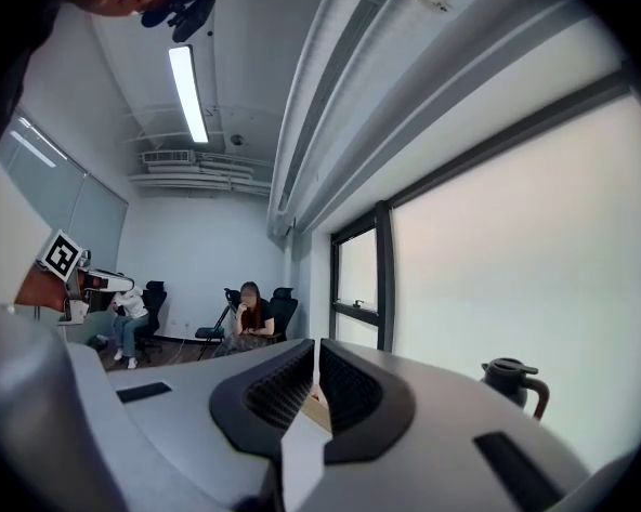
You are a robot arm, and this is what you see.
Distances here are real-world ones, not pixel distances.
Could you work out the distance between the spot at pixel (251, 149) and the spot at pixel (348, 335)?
Approximately 9.9 feet.

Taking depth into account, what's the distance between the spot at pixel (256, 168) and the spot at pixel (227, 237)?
Straight line: 4.2 feet.

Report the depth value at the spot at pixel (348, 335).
Depth: 5.4 feet.

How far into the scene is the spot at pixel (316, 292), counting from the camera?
It's about 6.2 feet away.

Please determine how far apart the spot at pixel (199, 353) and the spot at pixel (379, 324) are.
Approximately 8.5 feet.

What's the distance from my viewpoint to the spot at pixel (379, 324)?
Depth: 3.6 feet.

